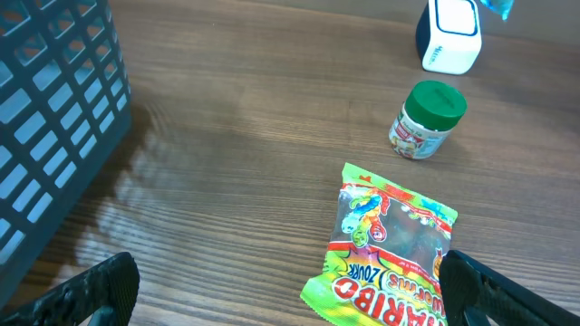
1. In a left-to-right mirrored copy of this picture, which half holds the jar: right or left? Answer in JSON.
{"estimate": "left"}
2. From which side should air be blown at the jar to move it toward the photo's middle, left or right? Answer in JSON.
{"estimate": "right"}
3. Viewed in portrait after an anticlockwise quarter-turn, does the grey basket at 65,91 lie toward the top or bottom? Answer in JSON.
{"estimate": "bottom"}
